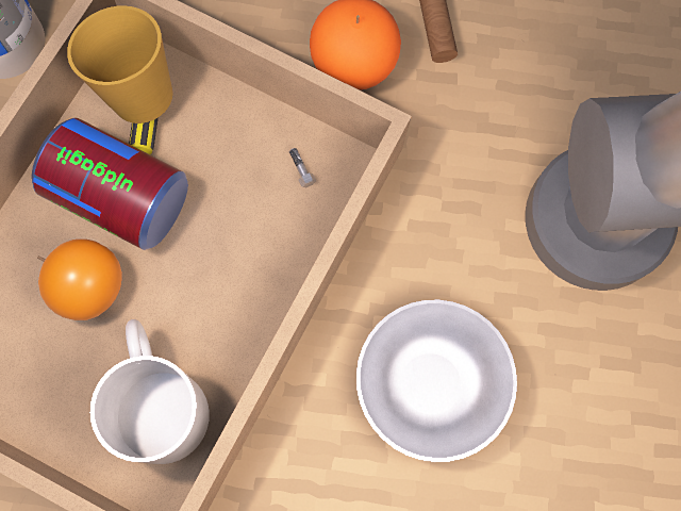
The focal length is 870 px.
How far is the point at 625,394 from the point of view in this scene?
29.57 inches

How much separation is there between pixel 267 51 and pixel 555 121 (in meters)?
0.278

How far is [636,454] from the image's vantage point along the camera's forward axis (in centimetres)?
73.9

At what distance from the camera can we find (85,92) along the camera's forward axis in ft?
2.629

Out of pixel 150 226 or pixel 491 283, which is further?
pixel 491 283

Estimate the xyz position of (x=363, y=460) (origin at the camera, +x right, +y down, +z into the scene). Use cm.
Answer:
(1.9, 17.2, 73.0)

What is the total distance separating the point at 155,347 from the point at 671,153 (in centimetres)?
44.1

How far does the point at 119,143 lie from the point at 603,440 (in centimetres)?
48.0

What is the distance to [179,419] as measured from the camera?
72.6 cm

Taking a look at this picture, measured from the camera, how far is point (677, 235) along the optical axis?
78.9cm

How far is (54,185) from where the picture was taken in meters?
0.714

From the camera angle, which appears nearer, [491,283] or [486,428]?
[486,428]

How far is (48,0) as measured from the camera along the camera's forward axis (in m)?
0.827

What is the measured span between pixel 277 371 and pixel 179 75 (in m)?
0.299

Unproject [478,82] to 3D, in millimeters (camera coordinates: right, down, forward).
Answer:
(130, -163, 820)

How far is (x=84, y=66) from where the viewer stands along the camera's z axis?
2.400ft
